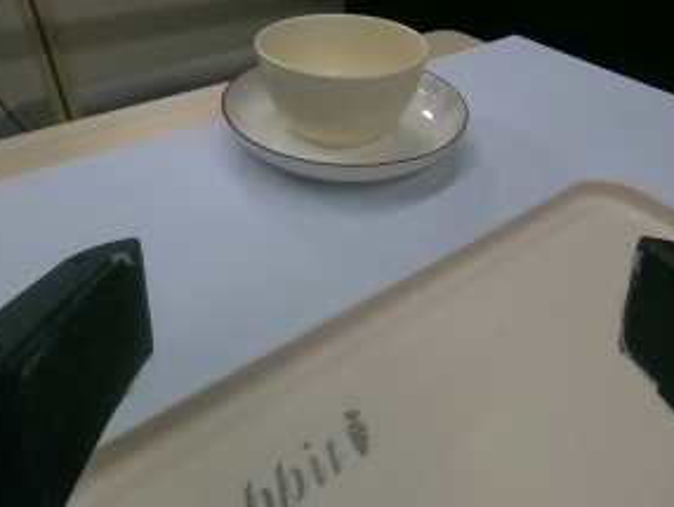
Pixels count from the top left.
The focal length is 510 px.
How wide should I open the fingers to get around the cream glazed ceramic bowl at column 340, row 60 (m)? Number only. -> 0.103
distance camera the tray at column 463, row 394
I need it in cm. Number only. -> 22.4
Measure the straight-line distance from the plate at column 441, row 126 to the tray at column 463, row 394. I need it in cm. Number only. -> 21.8
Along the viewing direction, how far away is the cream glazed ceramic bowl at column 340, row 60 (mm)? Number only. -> 410
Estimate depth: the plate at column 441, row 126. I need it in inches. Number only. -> 15.0
